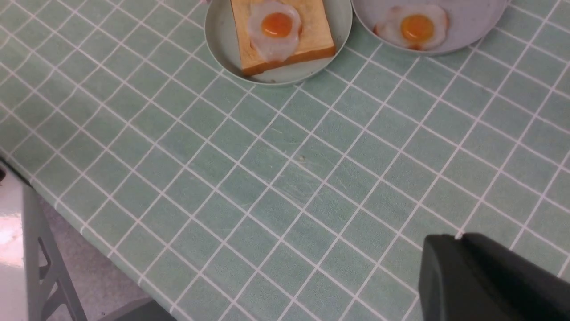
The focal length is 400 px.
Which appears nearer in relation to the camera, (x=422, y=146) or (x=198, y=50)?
(x=422, y=146)

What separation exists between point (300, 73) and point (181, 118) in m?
0.164

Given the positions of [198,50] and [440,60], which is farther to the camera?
[198,50]

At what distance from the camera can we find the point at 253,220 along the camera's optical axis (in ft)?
1.513

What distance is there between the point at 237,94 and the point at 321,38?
0.420 ft

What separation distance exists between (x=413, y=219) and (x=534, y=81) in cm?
22.4

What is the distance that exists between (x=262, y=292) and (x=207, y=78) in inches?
11.26

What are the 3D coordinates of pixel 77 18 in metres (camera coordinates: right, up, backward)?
(-0.324, 0.224, -0.609)

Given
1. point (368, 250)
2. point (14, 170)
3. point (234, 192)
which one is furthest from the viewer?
point (14, 170)

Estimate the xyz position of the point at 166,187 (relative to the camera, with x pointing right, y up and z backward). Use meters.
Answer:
(-0.154, -0.024, -0.489)

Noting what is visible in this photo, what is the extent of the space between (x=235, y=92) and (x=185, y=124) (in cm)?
7.6

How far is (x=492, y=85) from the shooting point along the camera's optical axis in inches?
19.02

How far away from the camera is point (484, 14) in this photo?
1.663 feet

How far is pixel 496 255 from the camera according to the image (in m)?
0.095

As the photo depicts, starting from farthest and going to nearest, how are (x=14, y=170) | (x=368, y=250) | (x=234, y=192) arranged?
1. (x=14, y=170)
2. (x=234, y=192)
3. (x=368, y=250)

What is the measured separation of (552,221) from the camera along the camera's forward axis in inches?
16.52

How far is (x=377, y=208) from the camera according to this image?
44.8 cm

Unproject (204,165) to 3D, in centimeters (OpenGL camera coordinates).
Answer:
(-10.9, 0.3, -49.4)

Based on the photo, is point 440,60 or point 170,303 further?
point 440,60

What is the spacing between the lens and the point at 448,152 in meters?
0.461

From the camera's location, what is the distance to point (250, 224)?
46.0 centimetres

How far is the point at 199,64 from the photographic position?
0.549 meters

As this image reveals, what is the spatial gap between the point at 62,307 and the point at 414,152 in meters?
0.568
